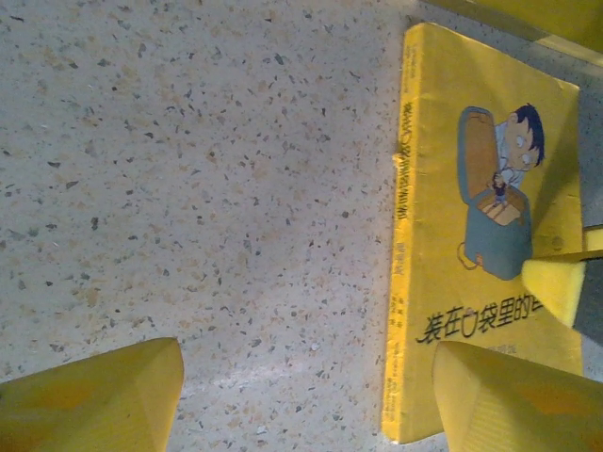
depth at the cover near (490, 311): 20.9 cm
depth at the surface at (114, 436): 6.3 cm
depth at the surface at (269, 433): 15.7 cm
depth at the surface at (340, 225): 17.2 cm
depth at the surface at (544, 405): 6.7 cm
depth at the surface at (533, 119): 22.4 cm
